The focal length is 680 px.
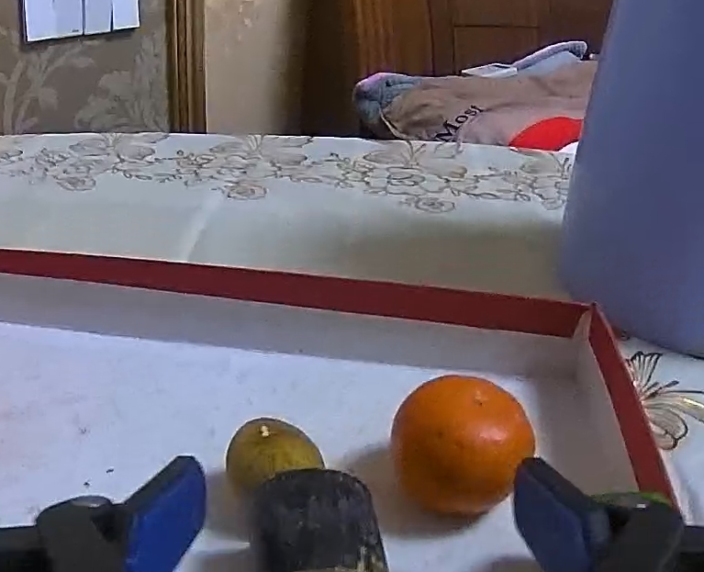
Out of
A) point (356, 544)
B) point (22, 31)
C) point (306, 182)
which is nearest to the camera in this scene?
point (356, 544)

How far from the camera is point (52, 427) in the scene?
0.739 ft

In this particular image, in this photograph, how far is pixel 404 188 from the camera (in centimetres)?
46.2

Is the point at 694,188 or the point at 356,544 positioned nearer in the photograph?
the point at 356,544

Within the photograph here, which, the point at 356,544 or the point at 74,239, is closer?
the point at 356,544

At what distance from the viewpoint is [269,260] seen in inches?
13.91

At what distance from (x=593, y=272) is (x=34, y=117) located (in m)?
0.81

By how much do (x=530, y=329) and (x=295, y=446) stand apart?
0.11 metres

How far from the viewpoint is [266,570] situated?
150 millimetres

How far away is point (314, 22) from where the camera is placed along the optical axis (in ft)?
3.78

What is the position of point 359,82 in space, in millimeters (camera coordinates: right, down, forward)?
(12, -335, 1093)

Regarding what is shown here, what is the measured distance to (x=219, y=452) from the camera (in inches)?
8.68

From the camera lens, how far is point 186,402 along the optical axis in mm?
241

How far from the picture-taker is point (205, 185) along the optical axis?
17.62 inches

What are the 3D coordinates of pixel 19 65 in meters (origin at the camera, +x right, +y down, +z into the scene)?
(-0.452, -0.301, 0.819)

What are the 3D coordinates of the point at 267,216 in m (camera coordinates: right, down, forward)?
(-0.051, -0.042, 0.407)

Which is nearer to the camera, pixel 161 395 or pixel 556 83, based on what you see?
pixel 161 395

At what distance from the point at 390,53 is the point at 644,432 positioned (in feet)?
3.44

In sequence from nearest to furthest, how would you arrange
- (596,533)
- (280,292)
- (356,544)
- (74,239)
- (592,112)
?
(596,533)
(356,544)
(280,292)
(592,112)
(74,239)

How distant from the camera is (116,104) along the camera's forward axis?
3.099 ft

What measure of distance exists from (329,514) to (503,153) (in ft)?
1.45

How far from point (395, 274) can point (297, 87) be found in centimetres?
93.3

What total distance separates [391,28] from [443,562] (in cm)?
109.1
